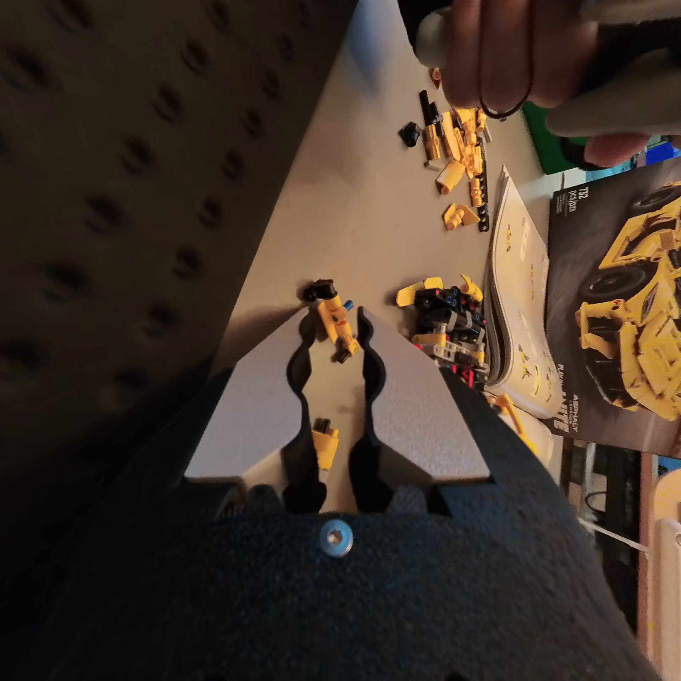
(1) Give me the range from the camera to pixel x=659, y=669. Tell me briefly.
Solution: Pixel x=659, y=669 sits 257 millimeters from the camera.
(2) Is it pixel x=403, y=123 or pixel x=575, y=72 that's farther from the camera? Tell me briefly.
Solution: Given pixel x=403, y=123 and pixel x=575, y=72, the farther one from the lens is pixel x=403, y=123.
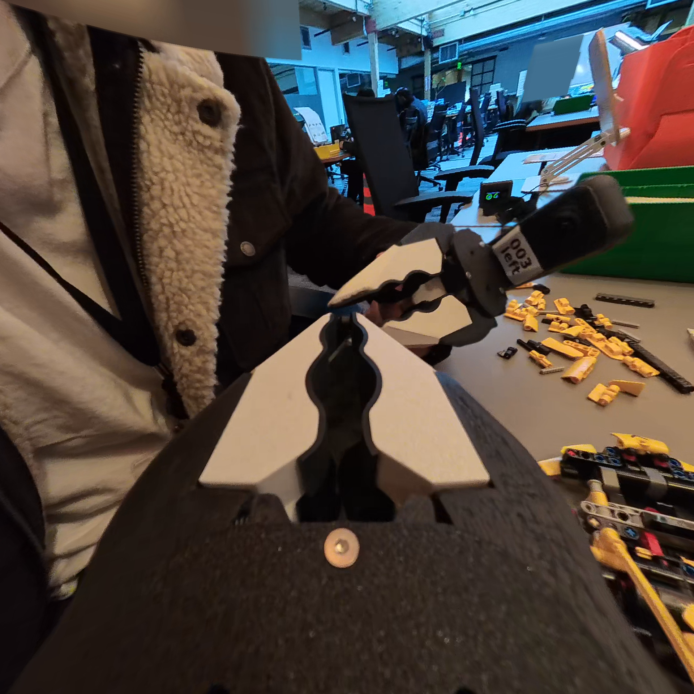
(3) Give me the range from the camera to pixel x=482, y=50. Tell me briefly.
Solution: Pixel x=482, y=50 sits 4871 millimeters from the camera.
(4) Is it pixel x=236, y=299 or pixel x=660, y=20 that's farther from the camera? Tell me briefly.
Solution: Given pixel x=236, y=299 and pixel x=660, y=20, the farther one from the lens is pixel x=660, y=20.
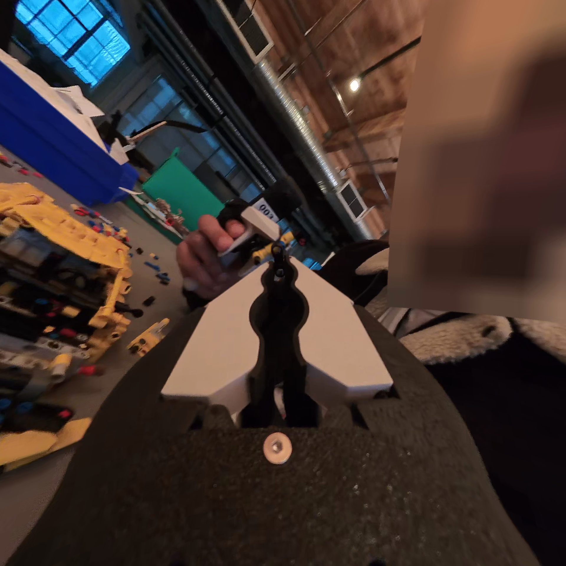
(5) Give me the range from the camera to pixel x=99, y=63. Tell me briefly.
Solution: Pixel x=99, y=63 sits 4803 millimeters from the camera.
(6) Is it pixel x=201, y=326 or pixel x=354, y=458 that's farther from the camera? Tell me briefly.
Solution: Given pixel x=201, y=326 and pixel x=354, y=458, the farther one from the lens is pixel x=201, y=326.
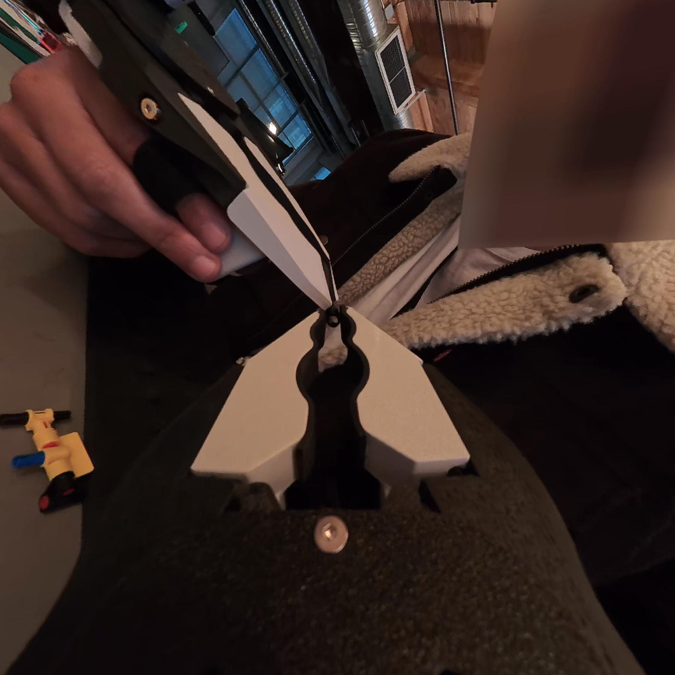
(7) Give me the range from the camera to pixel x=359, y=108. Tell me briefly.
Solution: Pixel x=359, y=108 sits 4768 millimeters from the camera.
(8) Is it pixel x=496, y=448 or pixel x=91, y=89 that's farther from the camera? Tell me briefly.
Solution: Given pixel x=496, y=448 and pixel x=91, y=89, the farther one from the lens is pixel x=91, y=89.
